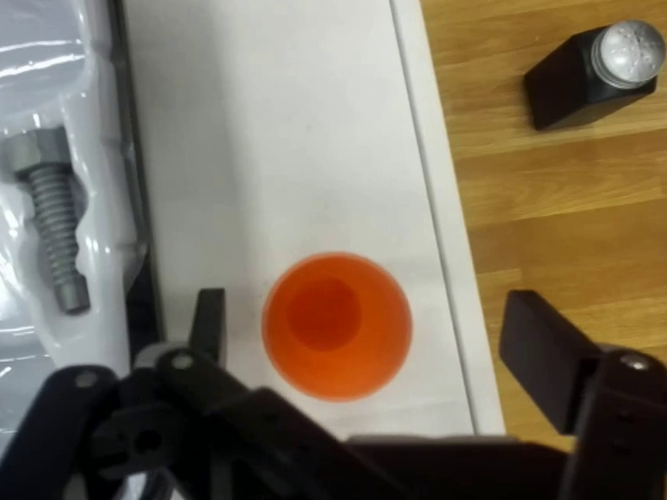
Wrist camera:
[request] I'd like the real length of the shaker, please. Use inches. Reply in plain English.
[reply] 2.7 inches.
[request] width of the shaker (inches)? Reply in plain English.
[reply] Close to 1.7 inches.
[request] I need to know which is nearer the camera, the shaker or the grey bolt. Reply in plain English.
[reply] Pretty sure it's the grey bolt.
